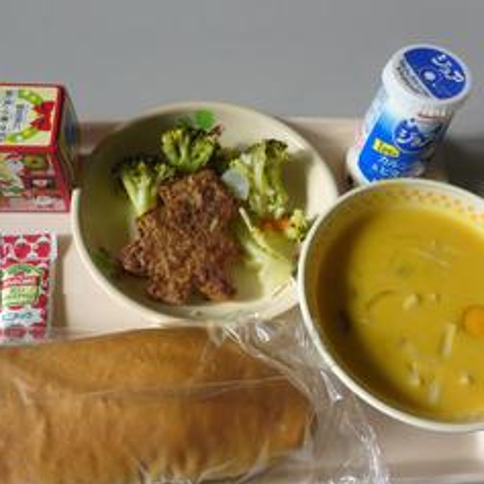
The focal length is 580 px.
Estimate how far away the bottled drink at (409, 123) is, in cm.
36.8
